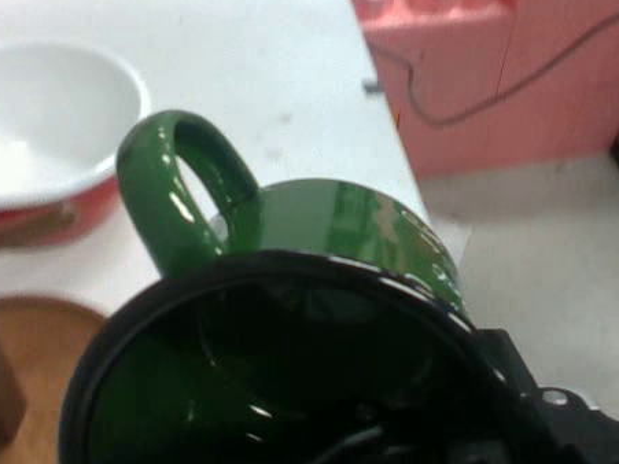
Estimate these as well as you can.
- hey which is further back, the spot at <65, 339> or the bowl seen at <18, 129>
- The bowl seen at <18, 129>
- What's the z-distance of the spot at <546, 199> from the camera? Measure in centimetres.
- 132.0 centimetres
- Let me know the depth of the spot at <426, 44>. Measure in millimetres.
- 1171 millimetres
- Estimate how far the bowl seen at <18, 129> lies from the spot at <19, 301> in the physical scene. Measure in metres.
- 0.144 metres
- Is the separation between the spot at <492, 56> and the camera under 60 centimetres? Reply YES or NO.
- NO
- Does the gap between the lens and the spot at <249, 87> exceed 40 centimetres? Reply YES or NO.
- YES
